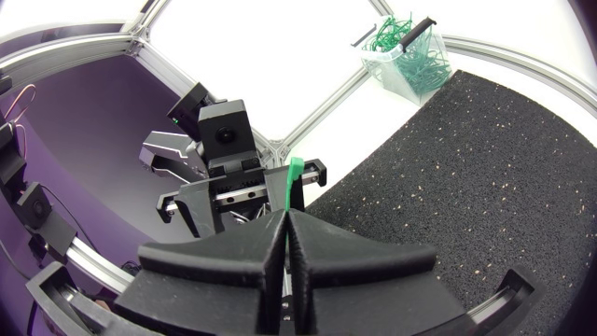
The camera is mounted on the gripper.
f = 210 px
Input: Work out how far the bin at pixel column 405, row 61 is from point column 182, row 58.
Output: The distance is about 0.712 meters.
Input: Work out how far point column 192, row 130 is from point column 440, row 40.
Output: The distance is about 0.522 meters.
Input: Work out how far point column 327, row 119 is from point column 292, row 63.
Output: The distance is about 0.240 meters.
